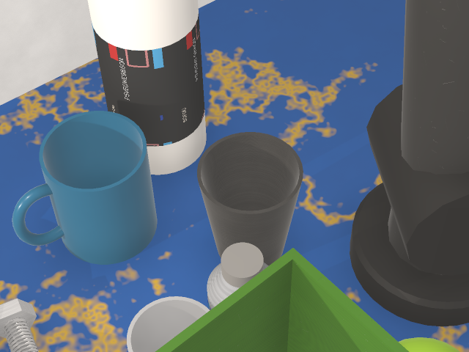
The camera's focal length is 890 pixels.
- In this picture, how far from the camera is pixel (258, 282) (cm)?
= 54.8
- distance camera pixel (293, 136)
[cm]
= 85.1
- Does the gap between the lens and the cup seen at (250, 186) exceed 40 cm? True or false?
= True
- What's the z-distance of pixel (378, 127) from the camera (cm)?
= 68.2
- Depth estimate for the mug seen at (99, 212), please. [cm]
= 70.5
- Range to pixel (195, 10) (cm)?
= 71.3
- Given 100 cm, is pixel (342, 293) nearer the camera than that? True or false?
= True
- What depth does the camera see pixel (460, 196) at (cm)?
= 60.0
